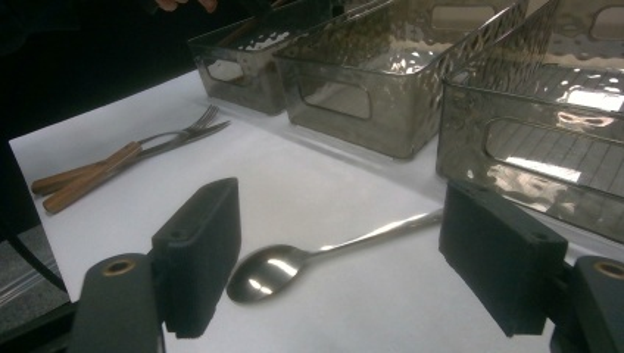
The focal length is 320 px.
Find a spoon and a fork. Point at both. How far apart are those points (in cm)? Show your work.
Spoon: pixel (265, 272), depth ≈ 20.1 cm
Fork: pixel (74, 181), depth ≈ 30.1 cm
Offset in the image plane ≈ 20.4 cm
Depth offset = 30.1 − 20.1 = 10.0 cm
Distance = √(offset in the image plane² + depth offset²) = √(20.4² + 10.0²) = 22.7 cm
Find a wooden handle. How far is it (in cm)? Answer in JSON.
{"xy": [58, 202], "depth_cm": 28.7}
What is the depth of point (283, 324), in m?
0.17
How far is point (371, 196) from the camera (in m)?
0.24
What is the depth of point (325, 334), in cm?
16.7
